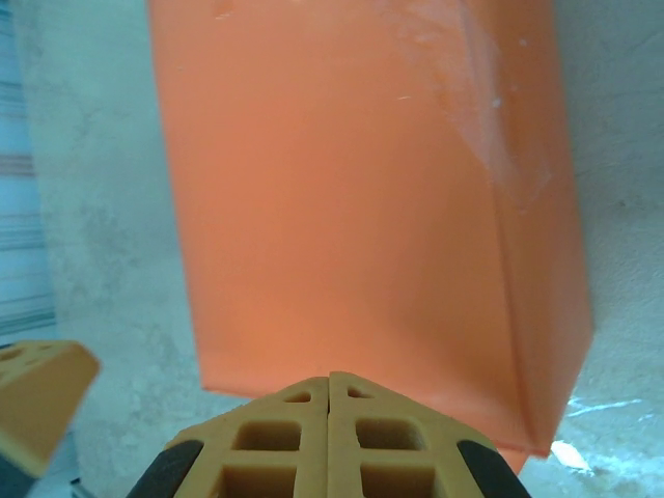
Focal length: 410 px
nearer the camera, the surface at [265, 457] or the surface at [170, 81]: surface at [265, 457]
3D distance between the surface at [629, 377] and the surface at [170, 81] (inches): 8.3
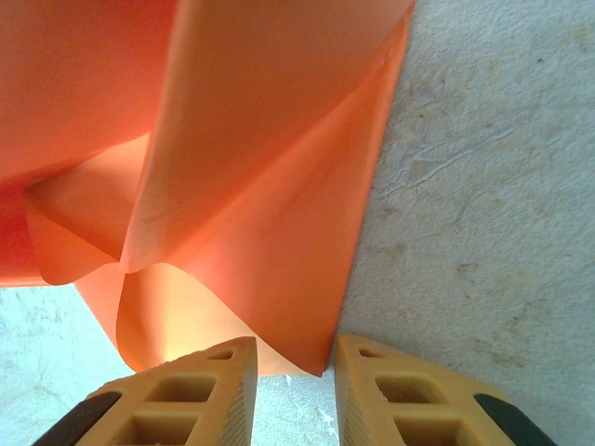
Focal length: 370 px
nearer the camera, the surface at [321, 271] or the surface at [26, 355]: surface at [321, 271]
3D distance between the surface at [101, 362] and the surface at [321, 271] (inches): 4.2
